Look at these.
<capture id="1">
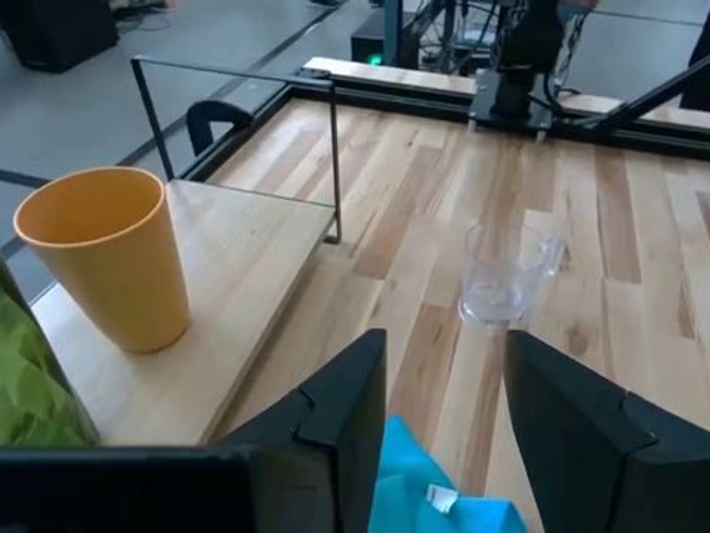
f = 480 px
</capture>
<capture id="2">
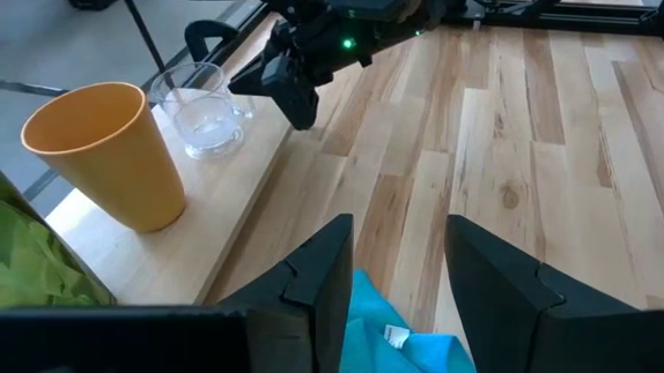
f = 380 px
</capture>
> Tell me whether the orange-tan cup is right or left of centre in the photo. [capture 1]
Left.
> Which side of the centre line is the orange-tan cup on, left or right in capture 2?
Left.
